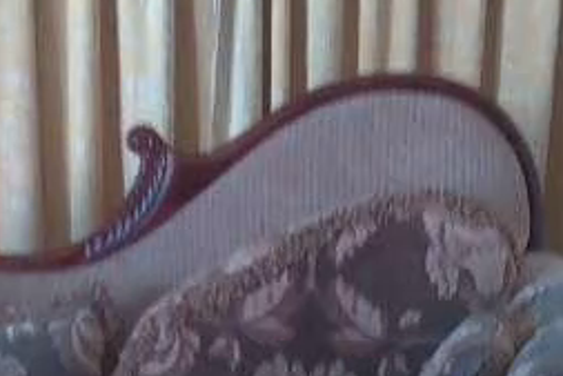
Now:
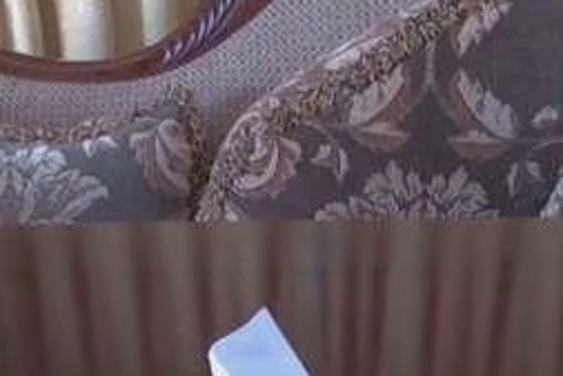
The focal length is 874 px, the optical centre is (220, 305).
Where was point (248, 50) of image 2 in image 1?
[159, 251]
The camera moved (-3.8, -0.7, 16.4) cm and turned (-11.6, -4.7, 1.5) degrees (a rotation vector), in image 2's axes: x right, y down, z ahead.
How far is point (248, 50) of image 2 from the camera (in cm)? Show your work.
Same point in image 1: (159, 251)
Lens distortion: small
Without the rotation = (159, 251) rotated by (11.6, 4.7, -1.5) degrees = (226, 70)
Parallax in x = 226 − 248 = -22 px
Pixels from centre = 226 − 220 = 6 px
Depth = (focal length × move right − pixels from centre × move ahead) / parallax = (874 × (-3.8) − 6 × 16.4) / (-22) = (-3321.2 − 98.4) / (-22) = -3419.6 / (-22) = 155.4 cm
